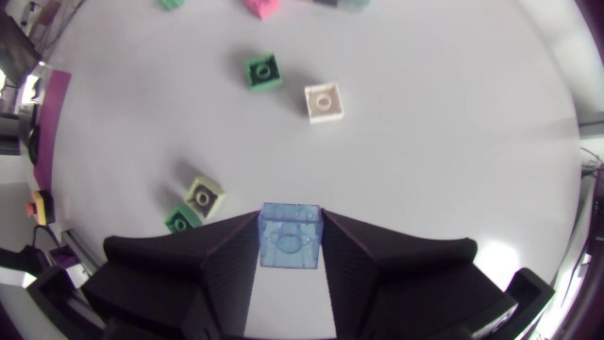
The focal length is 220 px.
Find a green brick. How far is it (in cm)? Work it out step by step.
Position in the image: (262, 74)
Opposite edges: (247, 78), (278, 68)
Size in the image = sqrt((278 - 247)**2 + (78 - 68)**2) = 33 px
Actual size ~ 3.2 cm
Depth = focal length * actual size / size in the image = 220 * 3.2 / 33 = 21.3 cm
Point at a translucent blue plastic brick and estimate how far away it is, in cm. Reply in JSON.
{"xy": [290, 222], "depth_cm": 9.8}
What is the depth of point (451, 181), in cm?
19.8
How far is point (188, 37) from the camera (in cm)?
23.0
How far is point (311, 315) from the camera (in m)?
0.21
